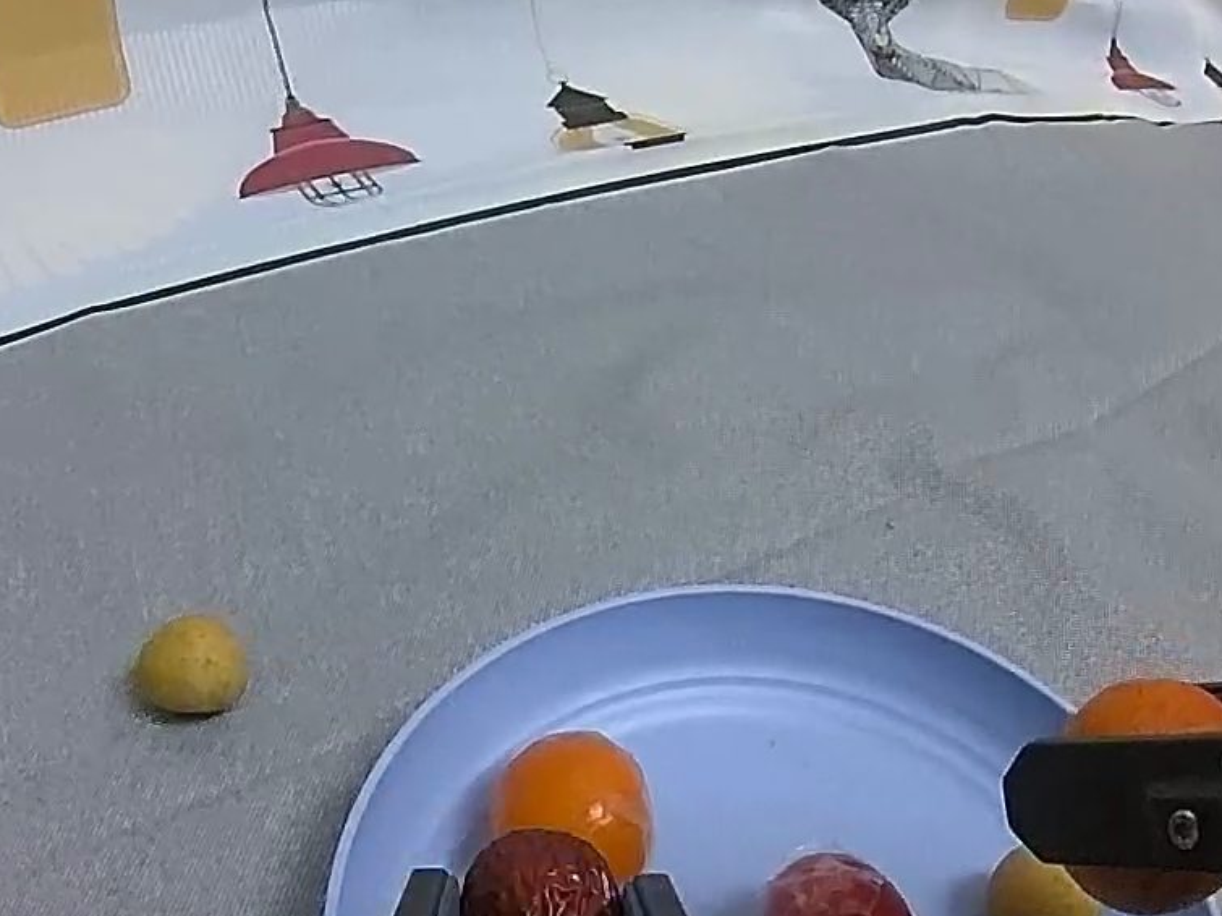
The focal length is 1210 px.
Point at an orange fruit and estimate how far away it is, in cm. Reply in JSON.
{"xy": [568, 782], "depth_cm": 25.3}
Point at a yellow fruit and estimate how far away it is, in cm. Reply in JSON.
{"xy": [191, 672], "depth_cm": 28.8}
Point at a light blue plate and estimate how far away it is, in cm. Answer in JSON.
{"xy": [785, 724], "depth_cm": 30.3}
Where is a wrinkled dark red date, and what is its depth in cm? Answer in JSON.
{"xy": [543, 899], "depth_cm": 14.2}
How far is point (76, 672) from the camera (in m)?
0.299
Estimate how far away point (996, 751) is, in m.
0.296
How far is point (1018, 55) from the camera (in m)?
0.701
